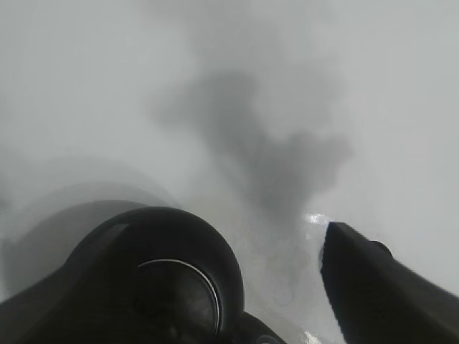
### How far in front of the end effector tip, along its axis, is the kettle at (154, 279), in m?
0.093 m

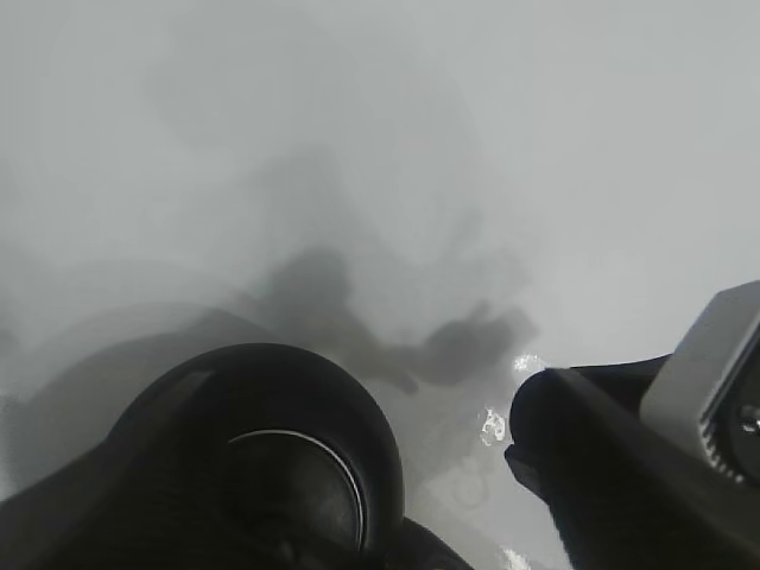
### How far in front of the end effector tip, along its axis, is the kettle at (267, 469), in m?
0.092 m

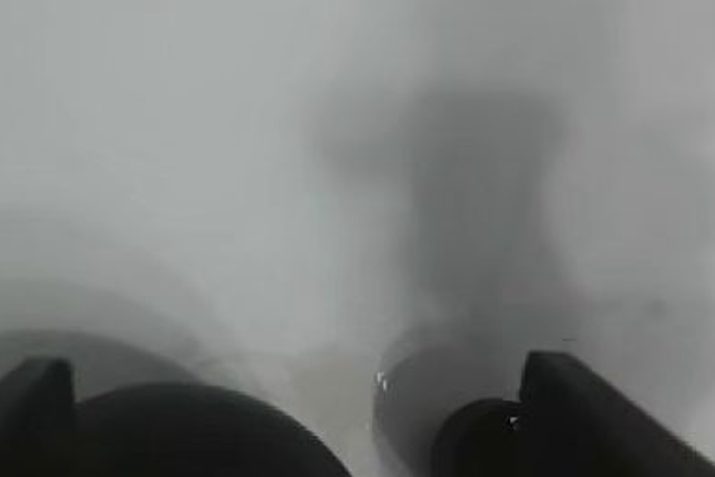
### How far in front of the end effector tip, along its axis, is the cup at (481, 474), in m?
0.190 m

